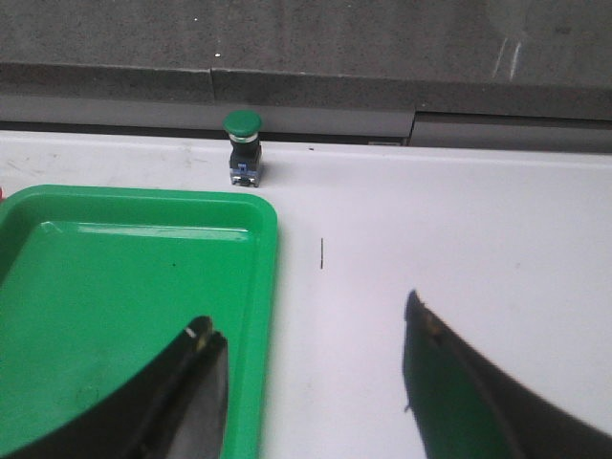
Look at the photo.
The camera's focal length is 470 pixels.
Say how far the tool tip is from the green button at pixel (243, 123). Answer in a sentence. The gap is 377 millimeters.
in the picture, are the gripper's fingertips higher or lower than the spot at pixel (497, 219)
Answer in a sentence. The gripper's fingertips are lower in the picture.
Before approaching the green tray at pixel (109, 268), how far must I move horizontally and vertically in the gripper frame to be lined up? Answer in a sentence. It's 182 millimeters left and 123 millimeters down.
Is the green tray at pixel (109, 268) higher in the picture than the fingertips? Yes.
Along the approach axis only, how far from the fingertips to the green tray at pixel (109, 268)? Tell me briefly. Approx. 289 millimeters.
